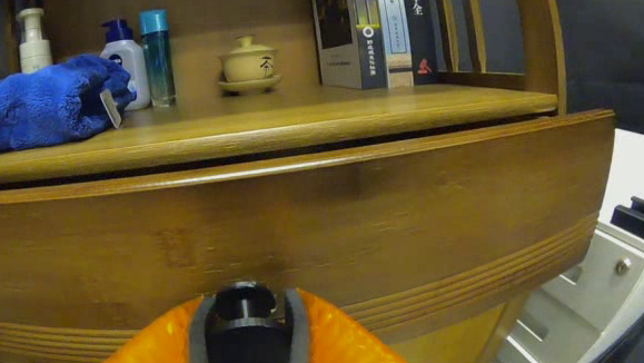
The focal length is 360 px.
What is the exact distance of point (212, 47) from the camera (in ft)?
1.637

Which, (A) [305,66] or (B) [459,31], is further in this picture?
(A) [305,66]

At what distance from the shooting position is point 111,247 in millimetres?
135

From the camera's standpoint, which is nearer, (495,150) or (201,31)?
(495,150)

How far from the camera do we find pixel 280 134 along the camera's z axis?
7.12 inches

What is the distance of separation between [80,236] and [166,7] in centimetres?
49.3

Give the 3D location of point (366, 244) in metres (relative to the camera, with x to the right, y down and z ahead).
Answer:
(0.022, 0.034, 0.167)

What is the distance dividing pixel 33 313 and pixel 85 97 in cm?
18.0

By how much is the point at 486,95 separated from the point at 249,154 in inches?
7.90

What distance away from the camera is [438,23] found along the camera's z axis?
398mm

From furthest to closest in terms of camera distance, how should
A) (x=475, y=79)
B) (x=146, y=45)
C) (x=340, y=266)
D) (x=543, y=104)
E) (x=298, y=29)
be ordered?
1. (x=298, y=29)
2. (x=146, y=45)
3. (x=475, y=79)
4. (x=543, y=104)
5. (x=340, y=266)

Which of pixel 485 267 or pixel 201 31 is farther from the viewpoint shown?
pixel 201 31

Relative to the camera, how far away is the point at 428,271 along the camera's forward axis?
18.4cm

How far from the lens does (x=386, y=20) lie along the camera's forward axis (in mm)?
370

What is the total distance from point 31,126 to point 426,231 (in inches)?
10.19

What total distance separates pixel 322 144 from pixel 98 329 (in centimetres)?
16.5

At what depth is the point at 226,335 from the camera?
0.376ft

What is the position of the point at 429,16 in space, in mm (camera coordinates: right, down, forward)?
(143, -222, 381)

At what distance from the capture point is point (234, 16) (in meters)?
0.493

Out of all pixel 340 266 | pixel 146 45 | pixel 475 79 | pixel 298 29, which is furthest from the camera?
pixel 298 29

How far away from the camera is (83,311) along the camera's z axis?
14.1 centimetres

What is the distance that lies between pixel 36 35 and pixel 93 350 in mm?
482

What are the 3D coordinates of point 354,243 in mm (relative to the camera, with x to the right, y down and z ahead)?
(16, 33, 164)
